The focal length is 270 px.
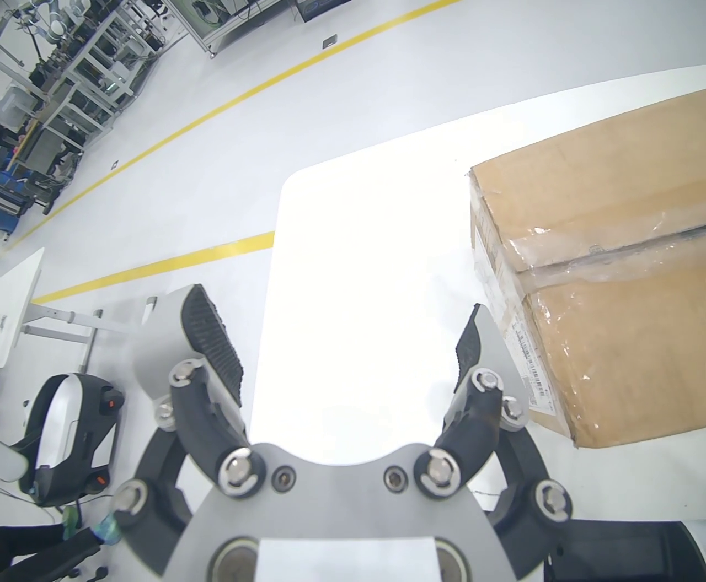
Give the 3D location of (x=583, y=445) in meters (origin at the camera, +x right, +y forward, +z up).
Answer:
(0.152, 0.156, -0.096)

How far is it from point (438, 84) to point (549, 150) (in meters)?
1.49

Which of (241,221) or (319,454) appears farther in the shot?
(241,221)

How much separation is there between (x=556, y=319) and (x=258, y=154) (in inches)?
77.18

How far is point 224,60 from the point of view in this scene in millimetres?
2503

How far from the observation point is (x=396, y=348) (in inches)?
15.36

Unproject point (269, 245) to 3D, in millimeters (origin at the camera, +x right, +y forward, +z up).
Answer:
(-399, 1423, 264)

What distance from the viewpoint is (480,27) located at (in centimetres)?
132.5

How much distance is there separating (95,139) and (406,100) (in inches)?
189.14

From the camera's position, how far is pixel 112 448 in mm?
1404

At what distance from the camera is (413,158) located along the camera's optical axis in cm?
47.8

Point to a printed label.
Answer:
(524, 352)

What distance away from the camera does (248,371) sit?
4.015 ft

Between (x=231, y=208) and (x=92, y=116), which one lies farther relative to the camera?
(x=92, y=116)

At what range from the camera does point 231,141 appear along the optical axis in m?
1.93

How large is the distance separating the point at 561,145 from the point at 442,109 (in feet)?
4.33

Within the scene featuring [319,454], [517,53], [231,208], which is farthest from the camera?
[231,208]

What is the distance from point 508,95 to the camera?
1.13 metres
